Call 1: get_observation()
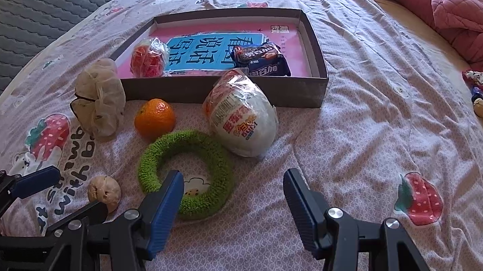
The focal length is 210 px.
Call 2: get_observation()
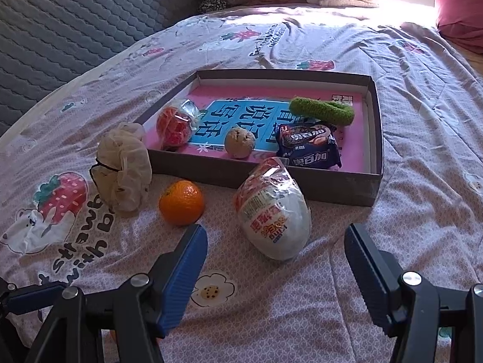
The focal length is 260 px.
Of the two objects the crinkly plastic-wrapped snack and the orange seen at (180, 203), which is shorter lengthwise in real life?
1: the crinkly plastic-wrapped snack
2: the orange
2
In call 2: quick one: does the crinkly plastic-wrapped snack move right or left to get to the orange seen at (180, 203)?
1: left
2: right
1
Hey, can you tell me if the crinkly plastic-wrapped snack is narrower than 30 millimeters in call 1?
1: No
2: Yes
1
